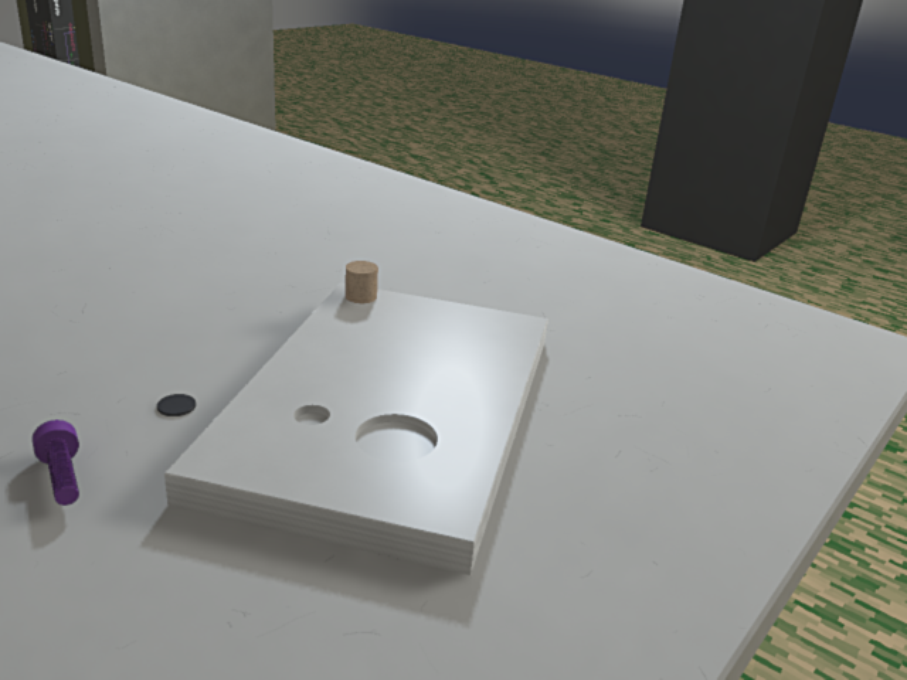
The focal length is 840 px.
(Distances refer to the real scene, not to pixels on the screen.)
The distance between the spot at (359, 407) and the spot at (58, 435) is 13.8 centimetres.
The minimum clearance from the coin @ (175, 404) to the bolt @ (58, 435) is 4.4 centimetres.
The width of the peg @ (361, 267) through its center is 2.0 centimetres.
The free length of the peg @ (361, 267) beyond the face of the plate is 2.0 centimetres.
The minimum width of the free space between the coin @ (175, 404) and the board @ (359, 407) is 2.7 centimetres.
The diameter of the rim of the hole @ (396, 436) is 3.9 centimetres.
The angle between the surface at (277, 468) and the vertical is 90 degrees.
